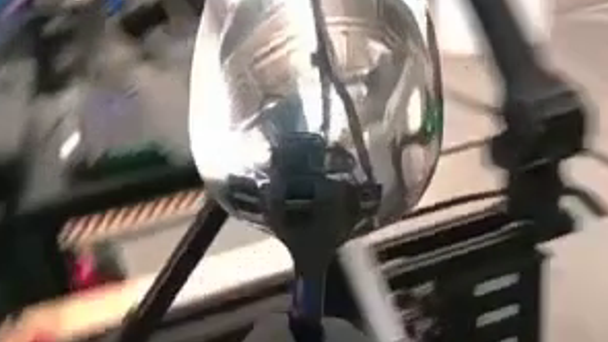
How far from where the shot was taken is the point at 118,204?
37.07 inches

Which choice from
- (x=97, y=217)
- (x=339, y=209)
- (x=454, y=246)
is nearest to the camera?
(x=339, y=209)

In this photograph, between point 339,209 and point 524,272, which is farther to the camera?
point 524,272

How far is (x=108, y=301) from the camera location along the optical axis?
27.84 inches

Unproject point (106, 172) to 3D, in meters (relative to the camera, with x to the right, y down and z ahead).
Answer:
(-0.283, 0.002, 0.934)

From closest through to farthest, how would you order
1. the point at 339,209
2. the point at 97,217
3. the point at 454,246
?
the point at 339,209, the point at 454,246, the point at 97,217

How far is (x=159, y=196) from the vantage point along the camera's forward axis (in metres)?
0.957

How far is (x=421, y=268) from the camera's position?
689mm

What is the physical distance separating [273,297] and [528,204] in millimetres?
288

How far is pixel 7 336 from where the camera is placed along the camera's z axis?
648mm

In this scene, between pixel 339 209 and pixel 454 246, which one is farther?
pixel 454 246

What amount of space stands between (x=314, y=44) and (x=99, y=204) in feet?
2.892

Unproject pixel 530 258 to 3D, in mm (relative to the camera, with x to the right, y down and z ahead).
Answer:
(238, 94, 725)

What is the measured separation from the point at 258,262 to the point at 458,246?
216mm

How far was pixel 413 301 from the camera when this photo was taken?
696 millimetres

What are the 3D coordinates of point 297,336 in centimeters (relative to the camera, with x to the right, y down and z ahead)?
(-0.1, 2.4, 9.5)

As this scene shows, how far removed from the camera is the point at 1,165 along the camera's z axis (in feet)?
0.970

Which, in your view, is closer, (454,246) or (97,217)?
(454,246)

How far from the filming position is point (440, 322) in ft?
2.340

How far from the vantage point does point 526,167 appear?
709mm

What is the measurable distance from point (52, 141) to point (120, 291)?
469 mm

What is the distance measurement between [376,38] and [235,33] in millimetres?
22

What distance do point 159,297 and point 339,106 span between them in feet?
1.712
